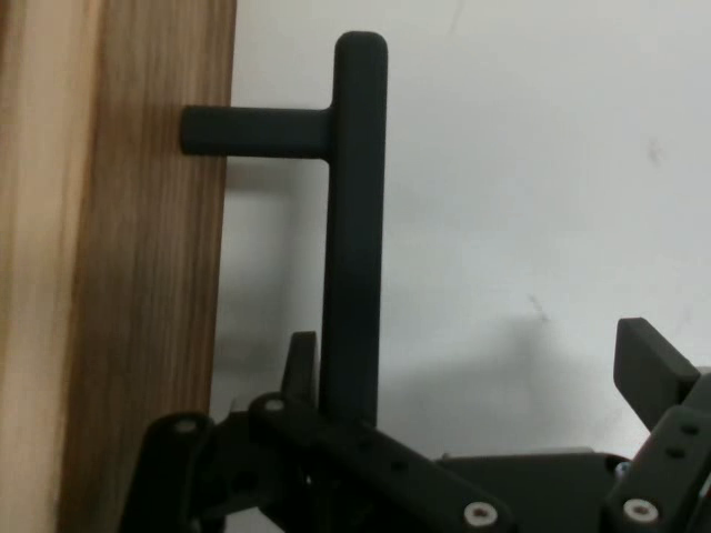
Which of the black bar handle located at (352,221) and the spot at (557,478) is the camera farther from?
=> the black bar handle located at (352,221)
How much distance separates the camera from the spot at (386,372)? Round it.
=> 24 centimeters
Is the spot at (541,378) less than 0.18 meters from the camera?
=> no
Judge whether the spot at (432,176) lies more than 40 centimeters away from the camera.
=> no
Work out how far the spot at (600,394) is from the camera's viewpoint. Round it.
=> 23 centimeters
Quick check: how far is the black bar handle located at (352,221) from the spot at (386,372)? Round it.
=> 8 centimeters
